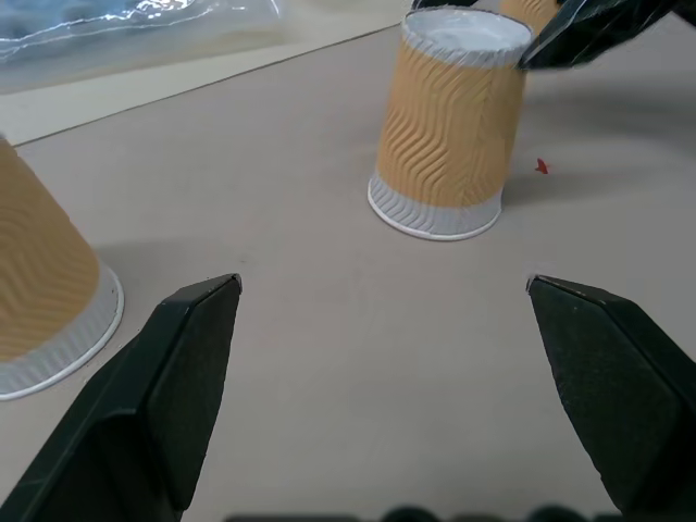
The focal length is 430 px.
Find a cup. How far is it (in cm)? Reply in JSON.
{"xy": [458, 86], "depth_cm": 17.3}
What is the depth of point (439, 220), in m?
0.211
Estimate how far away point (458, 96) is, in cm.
17.6
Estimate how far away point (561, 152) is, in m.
0.263
